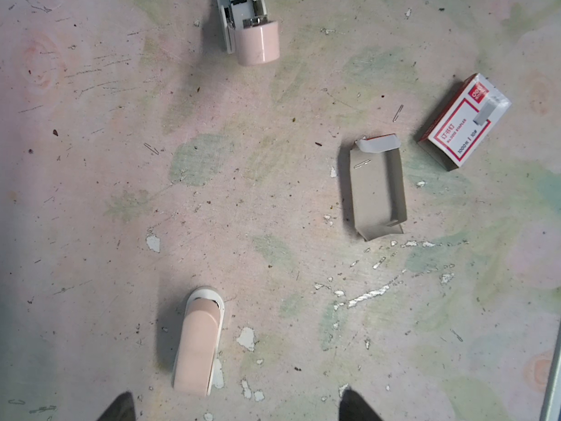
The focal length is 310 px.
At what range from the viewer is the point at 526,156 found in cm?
25.2

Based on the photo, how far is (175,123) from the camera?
212 mm

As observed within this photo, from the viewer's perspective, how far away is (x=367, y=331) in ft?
0.776

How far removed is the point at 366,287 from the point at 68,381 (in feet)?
0.757

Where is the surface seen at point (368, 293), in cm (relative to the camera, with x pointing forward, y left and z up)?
(23.6, -6.3, -5.9)

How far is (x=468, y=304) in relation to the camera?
0.813ft

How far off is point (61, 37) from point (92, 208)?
11.3cm

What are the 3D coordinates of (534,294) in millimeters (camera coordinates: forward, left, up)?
(255, -184, -59)

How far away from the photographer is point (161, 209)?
0.695 feet

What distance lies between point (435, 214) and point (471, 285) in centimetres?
5.7

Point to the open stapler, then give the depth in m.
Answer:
(254, 42), 0.190 m

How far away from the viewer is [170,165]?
212 millimetres

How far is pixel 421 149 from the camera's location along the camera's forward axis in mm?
240

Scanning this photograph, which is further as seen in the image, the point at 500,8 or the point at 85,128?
the point at 500,8

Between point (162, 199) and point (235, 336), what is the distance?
108mm

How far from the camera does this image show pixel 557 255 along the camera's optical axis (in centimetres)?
25.7

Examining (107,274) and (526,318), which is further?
(526,318)
